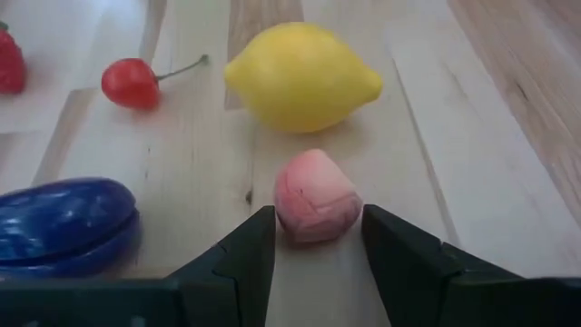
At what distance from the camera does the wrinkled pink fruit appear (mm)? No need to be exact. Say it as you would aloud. One hundred millimetres.
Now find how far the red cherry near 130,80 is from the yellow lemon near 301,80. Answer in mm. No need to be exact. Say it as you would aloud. Eighty-three millimetres.
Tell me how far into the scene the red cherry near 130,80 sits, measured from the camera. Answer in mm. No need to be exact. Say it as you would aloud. One hundred thirty-five millimetres.
